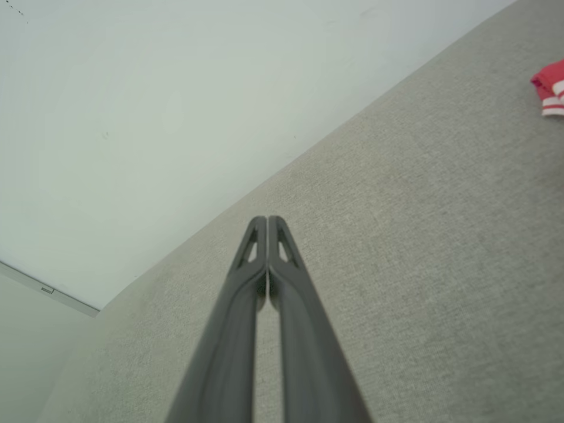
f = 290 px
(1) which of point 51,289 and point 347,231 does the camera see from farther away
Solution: Point 51,289.
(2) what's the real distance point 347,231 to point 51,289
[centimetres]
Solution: About 115.1 centimetres.
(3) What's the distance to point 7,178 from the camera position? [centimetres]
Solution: About 69.3 centimetres.
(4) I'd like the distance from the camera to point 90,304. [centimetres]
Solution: About 102.7 centimetres.
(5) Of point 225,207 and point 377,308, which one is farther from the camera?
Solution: Point 225,207.
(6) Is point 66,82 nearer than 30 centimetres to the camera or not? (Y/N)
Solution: N.
